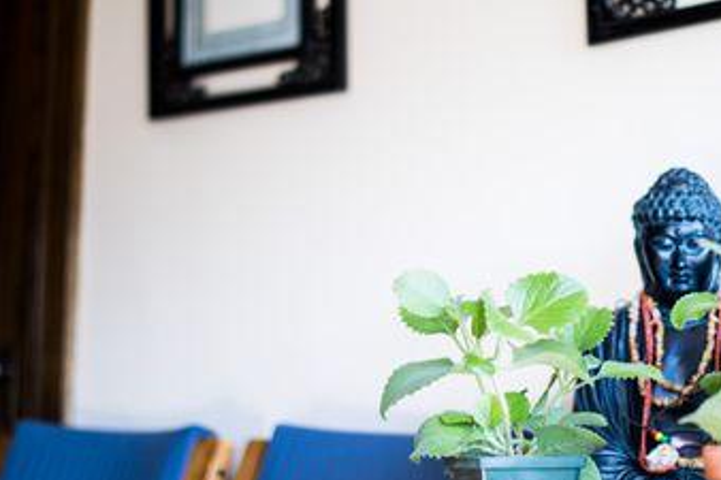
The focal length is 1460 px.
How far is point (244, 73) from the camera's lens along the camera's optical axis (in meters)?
3.17

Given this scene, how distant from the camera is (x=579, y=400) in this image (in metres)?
2.19

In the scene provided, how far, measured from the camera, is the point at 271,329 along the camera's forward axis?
120 inches

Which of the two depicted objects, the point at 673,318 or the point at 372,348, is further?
the point at 372,348

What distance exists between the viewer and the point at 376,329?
2849mm

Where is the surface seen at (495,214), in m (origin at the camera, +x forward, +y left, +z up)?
(2.70, -0.25, 0.05)

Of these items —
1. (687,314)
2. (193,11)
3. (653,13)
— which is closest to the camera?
(687,314)

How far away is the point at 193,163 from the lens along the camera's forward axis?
3.25m

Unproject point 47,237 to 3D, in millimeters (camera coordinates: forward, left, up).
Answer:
(3429, 720, 5)

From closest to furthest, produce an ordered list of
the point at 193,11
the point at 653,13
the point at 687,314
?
the point at 687,314 < the point at 653,13 < the point at 193,11

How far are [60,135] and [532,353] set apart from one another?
1.87m

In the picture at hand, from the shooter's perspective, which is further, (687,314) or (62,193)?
(62,193)

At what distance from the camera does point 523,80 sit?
2678 mm

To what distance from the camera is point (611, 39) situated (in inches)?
99.9

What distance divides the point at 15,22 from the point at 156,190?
0.62 meters

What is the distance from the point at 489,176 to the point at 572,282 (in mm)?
839

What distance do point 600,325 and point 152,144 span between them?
1624 millimetres

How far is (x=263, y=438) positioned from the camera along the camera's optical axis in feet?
9.80

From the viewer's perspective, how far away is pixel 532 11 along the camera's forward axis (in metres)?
2.68

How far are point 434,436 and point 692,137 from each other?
820 millimetres

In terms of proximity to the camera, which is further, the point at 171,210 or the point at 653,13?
the point at 171,210

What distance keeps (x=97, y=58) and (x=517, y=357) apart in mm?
1875

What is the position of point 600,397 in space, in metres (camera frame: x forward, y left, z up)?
(2.17, -0.36, -0.24)
